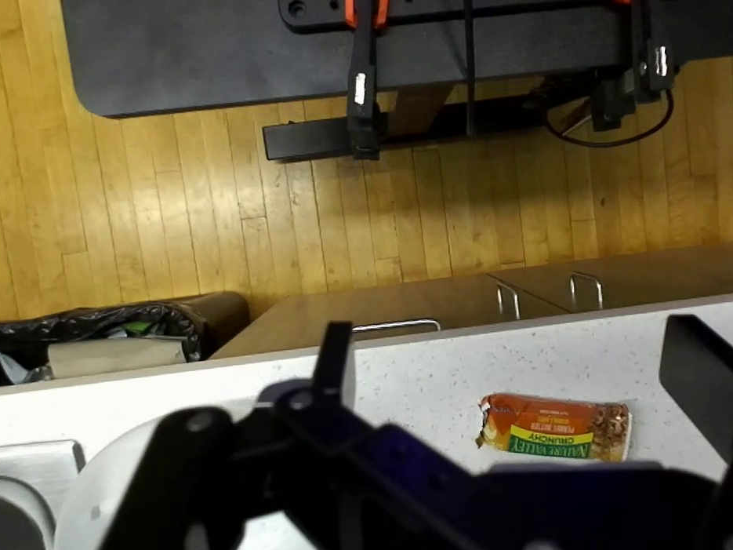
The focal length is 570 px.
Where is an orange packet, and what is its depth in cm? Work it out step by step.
Position in the image: (537, 426)
Opposite edges: (483, 421), (630, 433)
Apparent size = √((630 − 483)² + (433 − 421)²) = 147 px
Physical size ≈ 12.2 cm
Distance from the camera = focal length × physical size / apparent size = 570 × 12.2 / 147 = 47.3 cm
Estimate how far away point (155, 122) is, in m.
1.263
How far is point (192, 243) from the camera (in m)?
1.290
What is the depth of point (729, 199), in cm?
137.3
